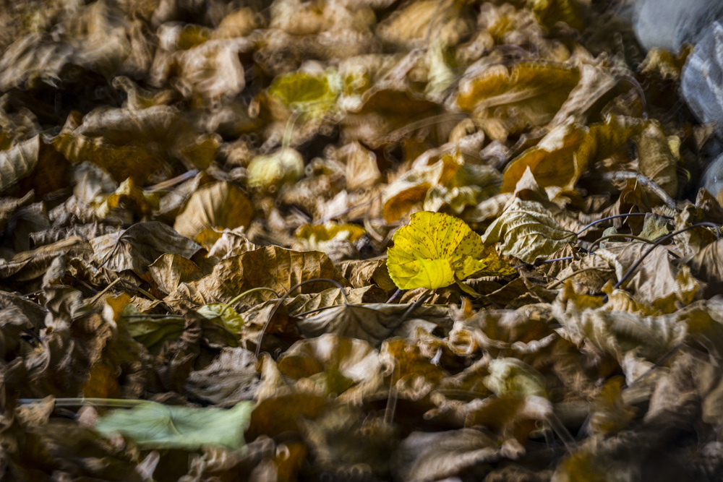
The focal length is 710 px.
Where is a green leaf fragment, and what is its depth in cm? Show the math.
Pixel: (178, 425)
Opposite edges: (95, 424), (247, 425)
Size in the image = √((247 - 95)² + (425 - 424)²) = 152 px
True size ≈ 5.6 cm
Depth = focal length × true size / size in the image = 710 × 5.6 / 152 = 26.2 cm
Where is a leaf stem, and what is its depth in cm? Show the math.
Pixel: (614, 217)
Opposite edges: (575, 233), (672, 217)
Size in the image = √((672 - 575)² + (233 - 217)²) = 98 px
True size ≈ 5.2 cm
Depth = focal length × true size / size in the image = 710 × 5.2 / 98 = 37.7 cm
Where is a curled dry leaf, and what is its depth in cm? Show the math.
Pixel: (261, 274)
Opposite edges: (171, 295), (333, 264)
Size in the image = √((333 - 171)² + (295 - 264)²) = 165 px
True size ≈ 8.8 cm
Depth = focal length × true size / size in the image = 710 × 8.8 / 165 = 37.9 cm
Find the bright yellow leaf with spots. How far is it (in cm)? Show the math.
Pixel: (439, 253)
Opposite edges: (388, 250), (512, 269)
Size in the image = √((512 - 388)² + (269 - 250)²) = 125 px
True size ≈ 6.1 cm
Depth = focal length × true size / size in the image = 710 × 6.1 / 125 = 34.6 cm
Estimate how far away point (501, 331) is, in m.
0.293
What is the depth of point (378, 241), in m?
0.452
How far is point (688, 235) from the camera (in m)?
0.324
